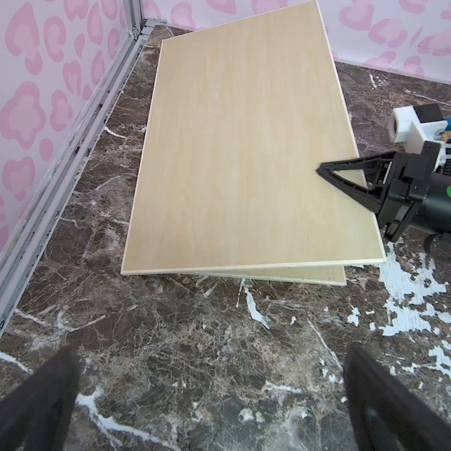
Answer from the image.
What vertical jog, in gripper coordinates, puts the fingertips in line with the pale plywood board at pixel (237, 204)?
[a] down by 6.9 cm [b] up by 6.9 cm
[a]
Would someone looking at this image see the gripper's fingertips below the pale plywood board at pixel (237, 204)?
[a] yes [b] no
[a]
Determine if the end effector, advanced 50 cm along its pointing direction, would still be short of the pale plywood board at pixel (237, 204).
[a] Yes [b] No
[b]
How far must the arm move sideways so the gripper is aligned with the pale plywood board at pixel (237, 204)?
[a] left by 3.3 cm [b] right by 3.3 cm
[b]
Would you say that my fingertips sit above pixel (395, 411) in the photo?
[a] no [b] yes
[b]
